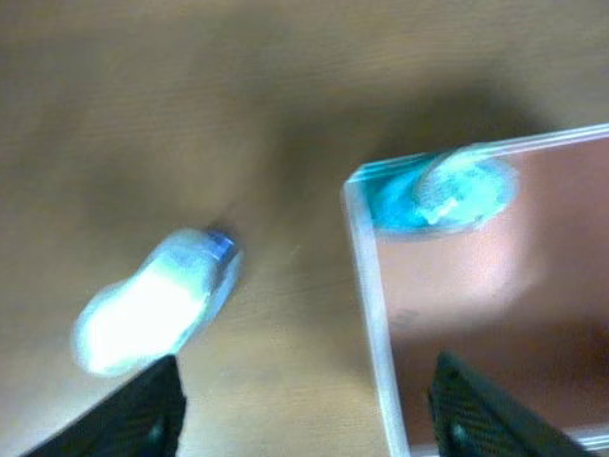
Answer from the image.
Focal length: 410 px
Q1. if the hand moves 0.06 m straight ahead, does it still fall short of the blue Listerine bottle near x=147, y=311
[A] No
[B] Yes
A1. B

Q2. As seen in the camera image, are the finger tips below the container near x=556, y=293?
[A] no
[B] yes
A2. B

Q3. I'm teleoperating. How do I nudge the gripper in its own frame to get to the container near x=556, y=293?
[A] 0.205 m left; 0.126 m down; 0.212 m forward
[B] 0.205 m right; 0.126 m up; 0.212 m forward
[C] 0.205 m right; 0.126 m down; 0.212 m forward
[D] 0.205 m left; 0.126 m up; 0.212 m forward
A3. C

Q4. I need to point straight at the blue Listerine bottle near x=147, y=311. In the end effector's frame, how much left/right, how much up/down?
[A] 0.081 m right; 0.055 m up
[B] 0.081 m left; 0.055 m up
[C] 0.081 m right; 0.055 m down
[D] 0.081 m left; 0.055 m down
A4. D

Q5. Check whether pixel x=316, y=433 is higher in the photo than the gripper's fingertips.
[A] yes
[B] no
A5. B

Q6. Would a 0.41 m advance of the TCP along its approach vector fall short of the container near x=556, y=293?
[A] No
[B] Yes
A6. A

